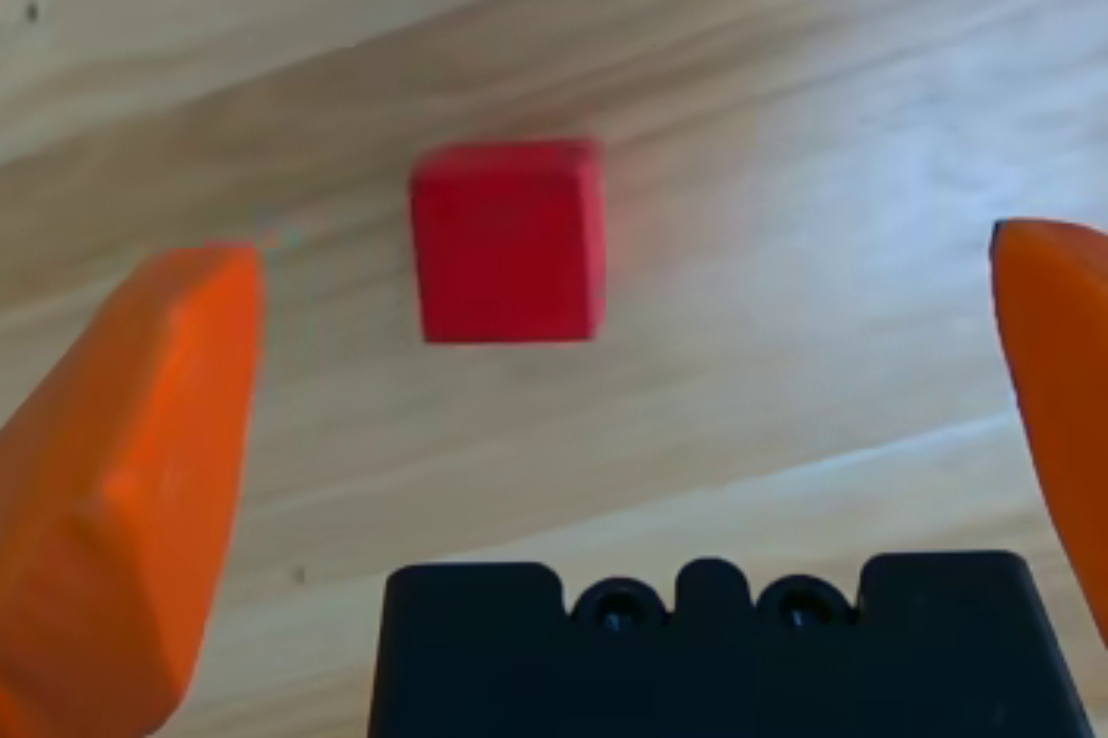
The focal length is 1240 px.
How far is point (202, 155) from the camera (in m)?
0.326
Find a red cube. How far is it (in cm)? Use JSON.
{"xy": [503, 215], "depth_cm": 27.6}
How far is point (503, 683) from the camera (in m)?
0.072
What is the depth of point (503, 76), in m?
0.312
